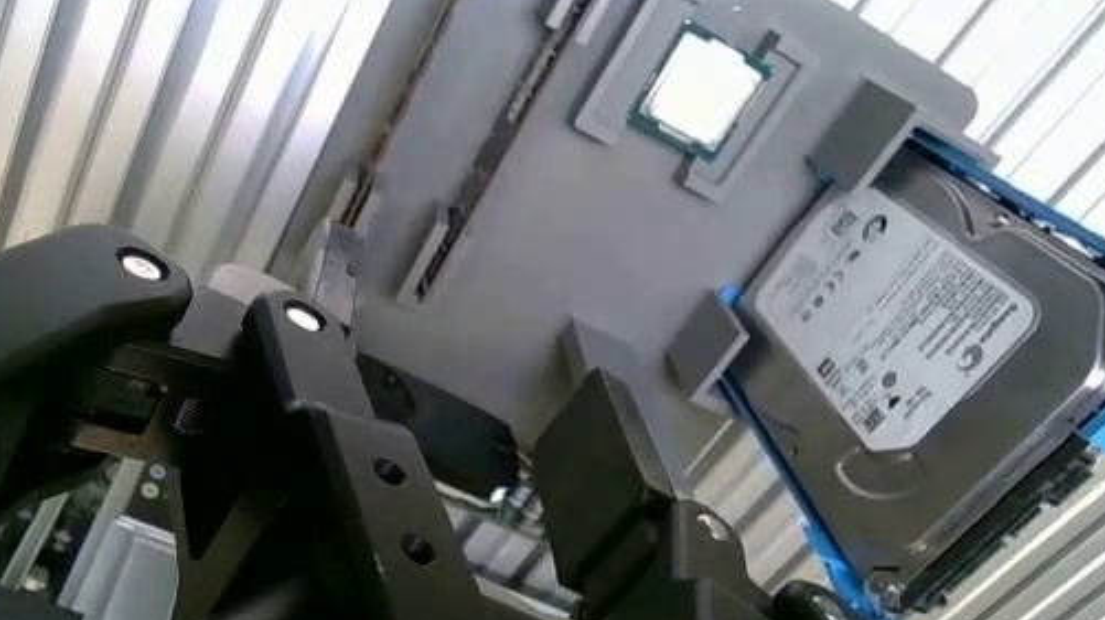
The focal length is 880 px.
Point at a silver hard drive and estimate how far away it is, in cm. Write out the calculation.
Position in the image: (929, 356)
Edge pixels: (808, 499), (1048, 234)
Size in pixels = √((1048 − 808)² + (499 − 234)²) = 358 px
Physical size ≈ 10.0 cm
Depth = focal length × physical size ÷ size in pixels = 880 × 10.0 ÷ 358 = 24.6 cm
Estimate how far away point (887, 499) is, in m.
0.25
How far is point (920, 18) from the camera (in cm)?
30.3
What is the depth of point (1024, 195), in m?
0.25
